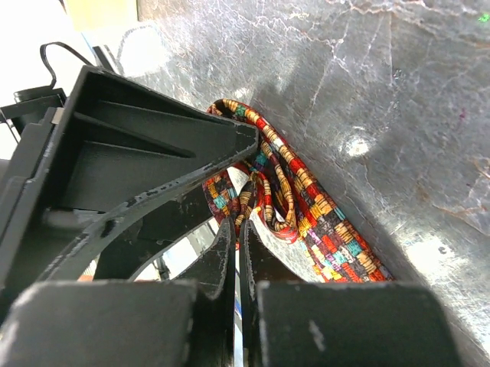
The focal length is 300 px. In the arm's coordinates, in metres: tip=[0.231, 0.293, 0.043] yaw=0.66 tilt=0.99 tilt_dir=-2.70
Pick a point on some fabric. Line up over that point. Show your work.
Fabric: pixel (281, 187)
Going straight down, the gripper lands at: (265, 212)
Gap right in the picture ~ 0.002 m
Gap up in the picture ~ 0.014 m
Picture right, in the arm's axes = (cos(yaw), sin(yaw)) = (cos(0.66), sin(0.66)) = (0.790, 0.613)
Picture up, in the arm's axes = (-sin(yaw), cos(yaw)) = (-0.613, 0.790)
Move = gap right * picture right + gap up * picture up = 0.002 * (0.790, 0.613) + 0.014 * (-0.613, 0.790) = (-0.007, 0.012) m
New position = tip + move = (0.231, 0.293) + (-0.007, 0.012) = (0.224, 0.305) m
Distance to move = sqrt((-0.007)**2 + 0.012**2) = 0.014 m
Already lined up (within 0.02 m)? 0.014 < 0.02, so yes
